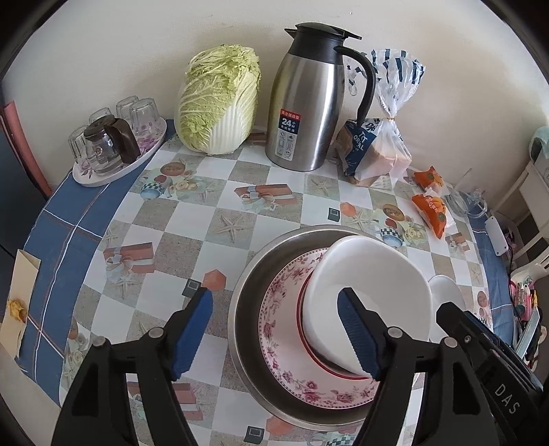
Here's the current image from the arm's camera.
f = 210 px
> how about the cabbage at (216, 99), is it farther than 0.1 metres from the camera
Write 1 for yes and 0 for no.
1
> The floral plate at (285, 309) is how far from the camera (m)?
0.215 metres.
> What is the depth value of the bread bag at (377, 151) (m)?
0.296 metres.
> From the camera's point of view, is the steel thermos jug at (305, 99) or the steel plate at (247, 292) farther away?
The steel thermos jug.
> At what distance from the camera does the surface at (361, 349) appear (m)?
0.077 metres.
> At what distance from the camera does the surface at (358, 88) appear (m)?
0.271 metres.
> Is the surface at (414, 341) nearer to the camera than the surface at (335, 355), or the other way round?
The surface at (414, 341).
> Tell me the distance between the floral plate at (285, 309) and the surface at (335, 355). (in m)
0.109 metres.
